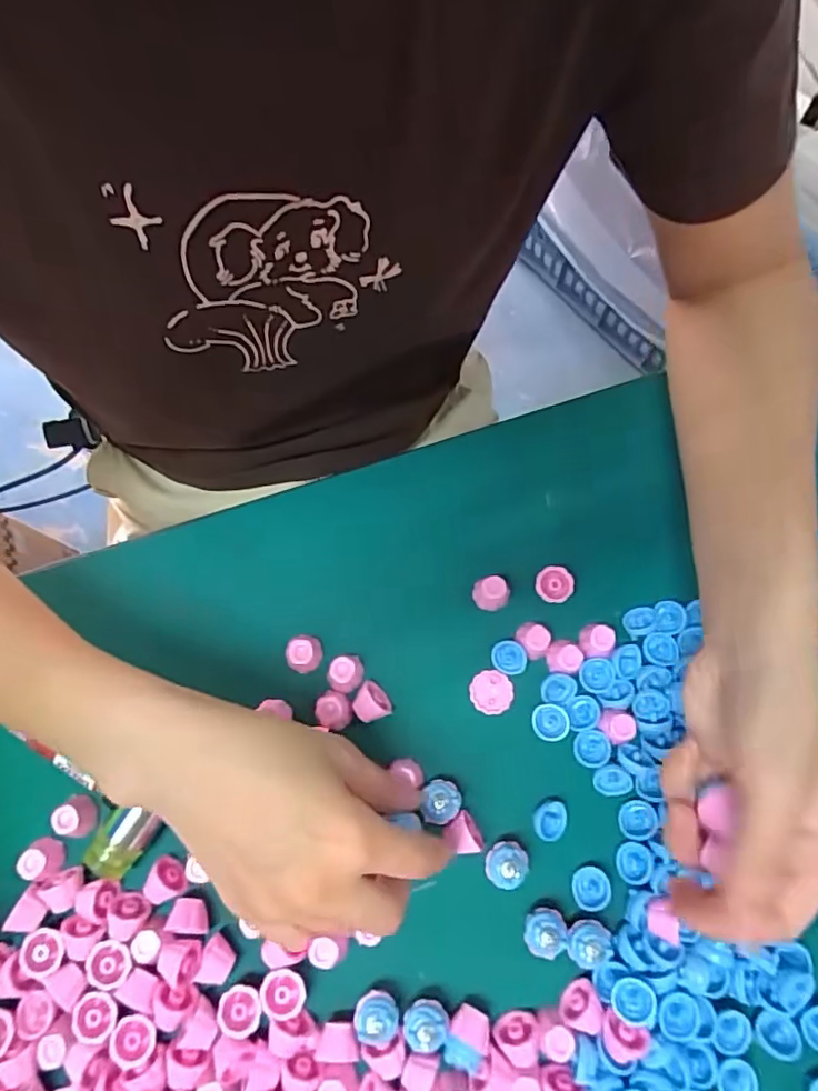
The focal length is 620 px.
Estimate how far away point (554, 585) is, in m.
0.352
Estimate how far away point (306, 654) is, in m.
0.341
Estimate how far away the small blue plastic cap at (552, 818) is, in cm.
32.4
